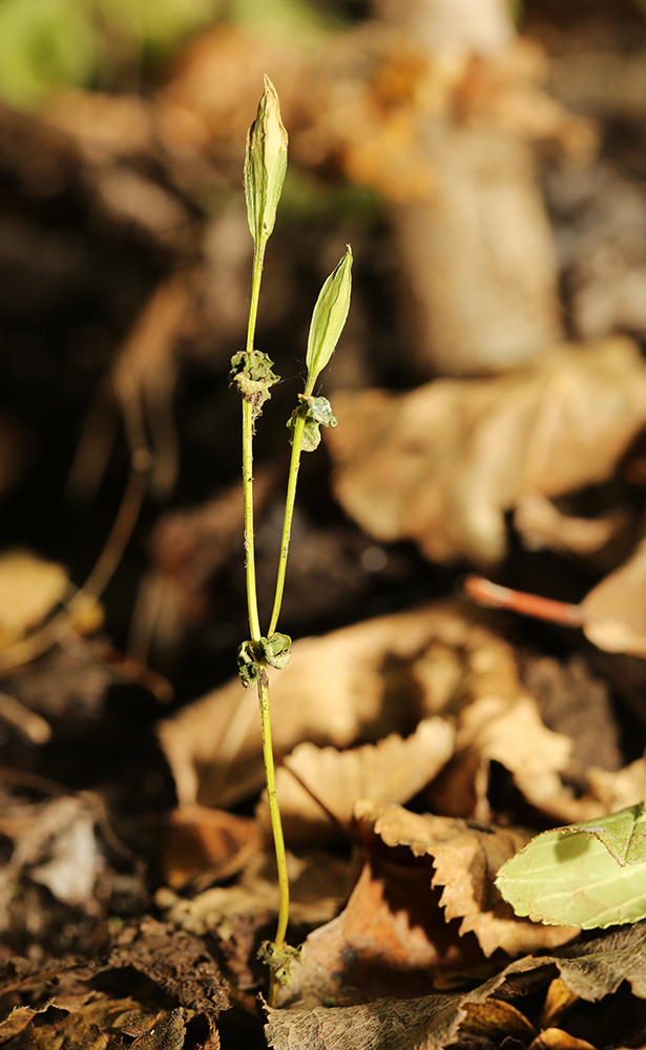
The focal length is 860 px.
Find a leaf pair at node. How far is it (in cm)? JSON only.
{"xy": [253, 377], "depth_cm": 11.8}
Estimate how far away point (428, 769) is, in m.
0.168
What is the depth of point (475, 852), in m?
0.143
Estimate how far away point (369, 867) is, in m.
0.150
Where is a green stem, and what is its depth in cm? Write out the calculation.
Location: (253, 631)
Edge pixels: (253, 253), (274, 1004)
Span in pixels = sqrt((274 - 253)^2 + (1004 - 253)^2) = 751 px
Real span ≈ 10.8 cm
Distance = focal length * real span / span in pixels = 860 * 10.8 / 751 = 12.4 cm
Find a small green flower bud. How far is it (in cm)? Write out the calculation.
Location: (264, 165)
Edge pixels: (257, 245), (268, 77)
Span in pixels = sqrt((268 - 257)^2 + (245 - 77)^2) = 168 px
Real span ≈ 2.3 cm
Distance = focal length * real span / span in pixels = 860 * 2.3 / 168 = 11.8 cm
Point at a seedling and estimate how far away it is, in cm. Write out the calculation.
Location: (305, 436)
Edge pixels: (273, 89), (273, 1003)
Span in pixels = 1003 - 89 = 914 px
Real span ≈ 12.7 cm
Distance = focal length * real span / span in pixels = 860 * 12.7 / 914 = 11.9 cm
